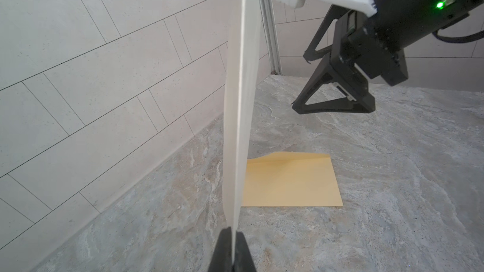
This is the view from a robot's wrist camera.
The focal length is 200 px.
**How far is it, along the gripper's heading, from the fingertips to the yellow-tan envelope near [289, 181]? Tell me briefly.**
26.1cm in the pointing direction.

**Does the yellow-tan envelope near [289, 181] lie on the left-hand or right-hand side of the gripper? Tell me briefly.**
The answer is right.

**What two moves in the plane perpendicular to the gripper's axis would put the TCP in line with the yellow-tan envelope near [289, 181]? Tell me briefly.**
The gripper should go 13.3cm to the right and 20.0cm down.

